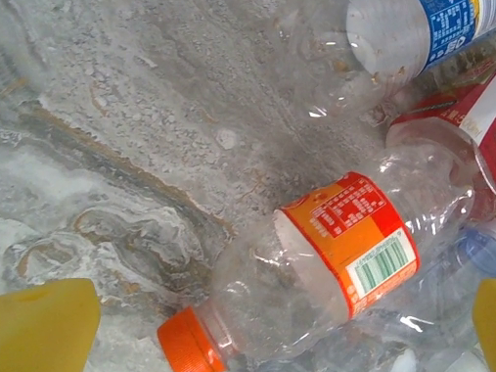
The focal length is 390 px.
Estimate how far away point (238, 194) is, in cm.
19.9
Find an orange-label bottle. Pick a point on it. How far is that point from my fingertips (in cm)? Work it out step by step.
Where the fingertips would meet: pixel (285, 300), depth ≈ 9.3 cm
Orange-label bottle: pixel (349, 221), depth ≈ 16.6 cm
Forward = object depth - fingertip depth = 16.6 - 9.3 = 7.3 cm
Right of the fingertips ≈ 2.9 cm
Down from the fingertips ≈ -0.7 cm
Total distance = √(forward² + right² + down²) = √(7.3² + 2.9² + (-0.7)²) = 7.9 cm
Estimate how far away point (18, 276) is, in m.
0.16
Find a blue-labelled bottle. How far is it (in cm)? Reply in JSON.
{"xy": [354, 38], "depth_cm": 16.2}
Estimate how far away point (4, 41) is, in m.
0.16
